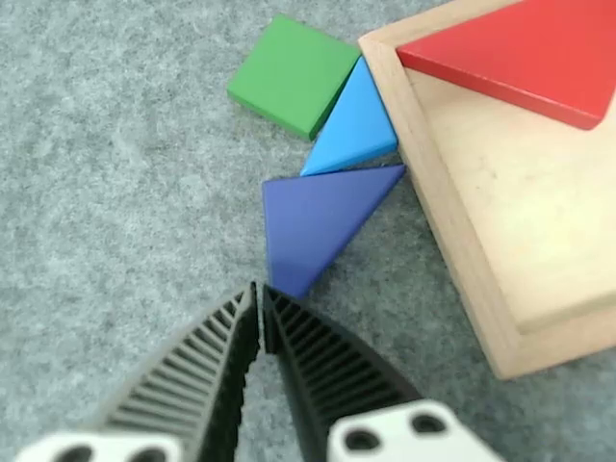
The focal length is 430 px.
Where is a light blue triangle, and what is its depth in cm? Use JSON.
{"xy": [356, 121], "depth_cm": 14.4}
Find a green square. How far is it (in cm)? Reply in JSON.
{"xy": [294, 71], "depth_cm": 15.1}
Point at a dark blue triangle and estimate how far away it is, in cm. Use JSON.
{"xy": [312, 226], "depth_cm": 13.8}
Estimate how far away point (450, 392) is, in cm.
13.1
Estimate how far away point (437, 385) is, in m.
0.132
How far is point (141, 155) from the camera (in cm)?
16.1
